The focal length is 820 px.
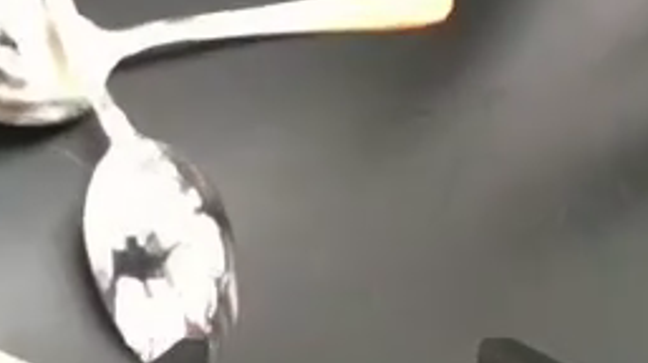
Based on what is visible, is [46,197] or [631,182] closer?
[46,197]

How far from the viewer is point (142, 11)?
26.0 cm

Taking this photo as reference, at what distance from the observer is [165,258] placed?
225 mm

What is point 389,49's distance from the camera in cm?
30.2

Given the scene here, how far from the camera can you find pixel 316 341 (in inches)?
9.68

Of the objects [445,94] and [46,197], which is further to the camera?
[445,94]

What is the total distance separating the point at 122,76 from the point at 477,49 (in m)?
0.14

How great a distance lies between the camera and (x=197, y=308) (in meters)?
0.23

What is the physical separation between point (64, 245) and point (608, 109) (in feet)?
0.76

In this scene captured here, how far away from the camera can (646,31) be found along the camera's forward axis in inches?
14.85

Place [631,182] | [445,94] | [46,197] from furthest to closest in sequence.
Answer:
[631,182]
[445,94]
[46,197]

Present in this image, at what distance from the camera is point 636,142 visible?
347 millimetres

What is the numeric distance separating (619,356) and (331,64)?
0.487 ft

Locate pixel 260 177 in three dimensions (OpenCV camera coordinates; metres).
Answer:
(-0.020, -0.001, 0.258)

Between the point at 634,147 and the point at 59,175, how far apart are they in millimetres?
233

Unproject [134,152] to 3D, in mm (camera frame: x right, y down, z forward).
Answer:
(-53, -8, 224)

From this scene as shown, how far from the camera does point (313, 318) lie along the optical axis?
249 millimetres

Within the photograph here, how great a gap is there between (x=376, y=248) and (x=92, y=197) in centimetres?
9.6

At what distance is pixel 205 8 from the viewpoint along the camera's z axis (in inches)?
10.72

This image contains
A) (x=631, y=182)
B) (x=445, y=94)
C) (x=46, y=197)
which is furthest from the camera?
(x=631, y=182)

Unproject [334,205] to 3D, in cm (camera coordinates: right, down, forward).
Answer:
(0.3, 0.8, 26.7)

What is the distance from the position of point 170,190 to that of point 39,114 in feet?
0.13
